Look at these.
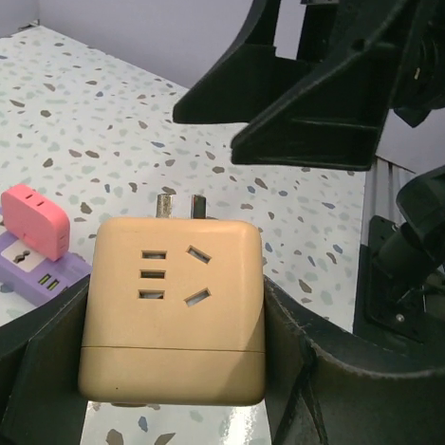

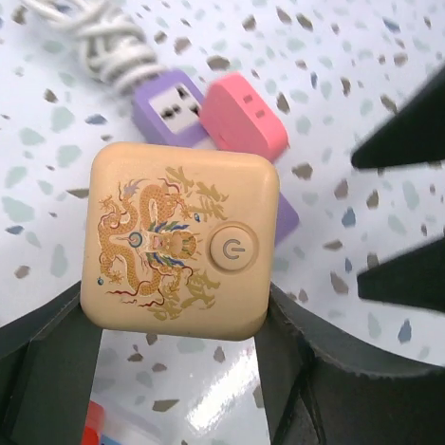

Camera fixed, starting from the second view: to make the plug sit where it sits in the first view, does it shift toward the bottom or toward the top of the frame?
toward the bottom
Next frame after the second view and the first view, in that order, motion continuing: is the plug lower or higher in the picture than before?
lower
